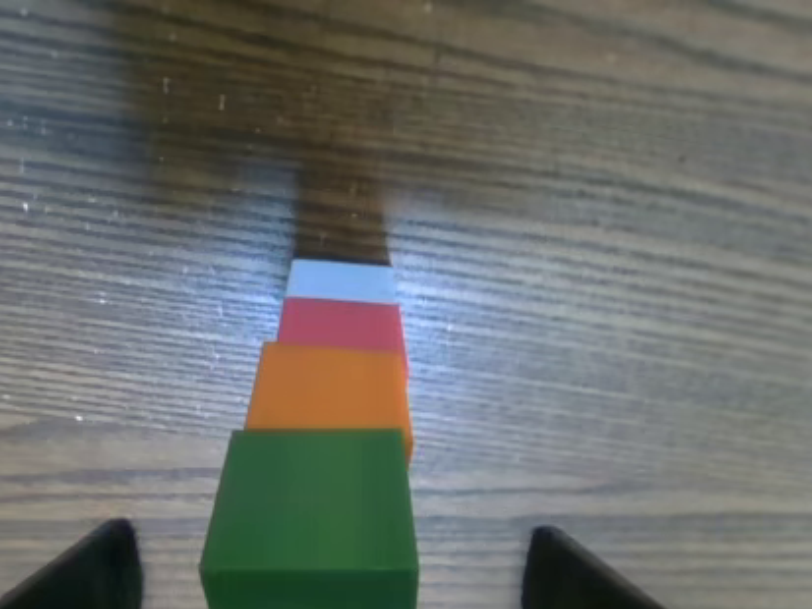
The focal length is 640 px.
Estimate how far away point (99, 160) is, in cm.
15.4
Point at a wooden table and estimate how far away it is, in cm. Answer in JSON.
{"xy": [726, 256], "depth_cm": 16.2}
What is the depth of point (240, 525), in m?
0.080
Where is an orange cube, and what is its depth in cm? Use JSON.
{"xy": [331, 389], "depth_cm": 10.7}
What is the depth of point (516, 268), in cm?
16.6
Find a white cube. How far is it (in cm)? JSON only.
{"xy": [343, 281], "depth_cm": 15.4}
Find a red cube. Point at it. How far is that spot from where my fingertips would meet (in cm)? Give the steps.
Where the fingertips would meet: at (333, 550), depth ≈ 9.8 cm
Red cube: at (339, 327), depth ≈ 12.9 cm
Forward = object depth − fingertip depth = 12.9 − 9.8 = 3.1 cm
Right of the fingertips ≈ 0.1 cm
Down from the fingertips ≈ -3.6 cm
Total distance = √(forward² + right² + down²) = √(3.1² + 0.1² + (-3.6)²) = 4.8 cm
